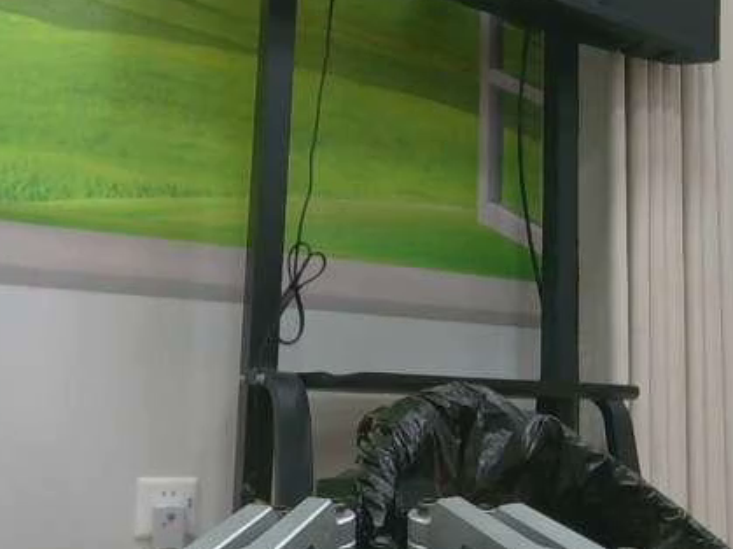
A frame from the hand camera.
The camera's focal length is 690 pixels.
larger camera distance the spot at pixel (x=196, y=11) or the spot at pixel (x=44, y=472): the spot at pixel (x=196, y=11)
depth order the spot at pixel (x=233, y=152) vs the spot at pixel (x=702, y=294) - farther: the spot at pixel (x=702, y=294)
the spot at pixel (x=702, y=294) to the spot at pixel (x=196, y=11) straight line: 38.5 in
